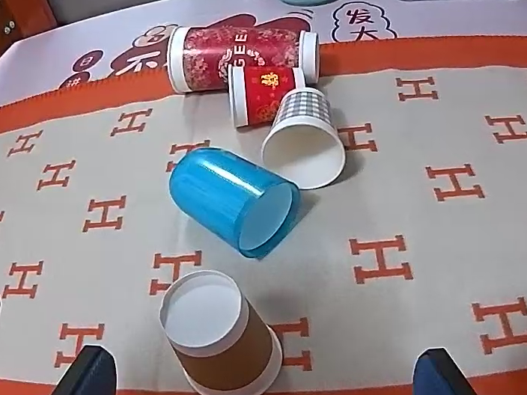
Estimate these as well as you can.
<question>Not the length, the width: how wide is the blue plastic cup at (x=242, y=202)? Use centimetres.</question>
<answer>6.7 cm</answer>
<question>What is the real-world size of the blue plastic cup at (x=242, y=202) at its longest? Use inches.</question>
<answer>4.6 in</answer>
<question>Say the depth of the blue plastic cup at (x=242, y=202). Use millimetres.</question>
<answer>363 mm</answer>
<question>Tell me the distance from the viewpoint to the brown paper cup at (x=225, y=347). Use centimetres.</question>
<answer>27.3 cm</answer>
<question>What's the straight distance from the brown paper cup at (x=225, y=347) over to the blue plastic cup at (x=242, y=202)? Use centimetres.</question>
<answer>13.0 cm</answer>
